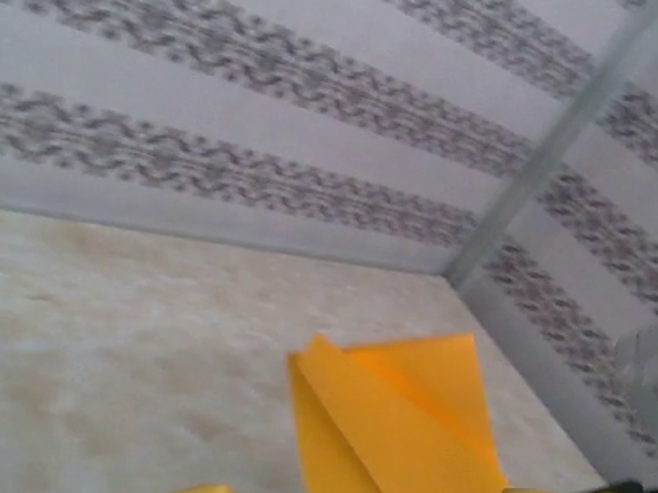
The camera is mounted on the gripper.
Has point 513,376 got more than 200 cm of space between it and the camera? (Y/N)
N.
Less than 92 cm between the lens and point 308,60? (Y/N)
Y.
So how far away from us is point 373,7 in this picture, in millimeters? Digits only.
663
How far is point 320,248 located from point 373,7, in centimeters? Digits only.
31.6
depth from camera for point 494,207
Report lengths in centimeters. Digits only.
96.2
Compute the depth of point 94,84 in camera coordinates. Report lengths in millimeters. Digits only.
584
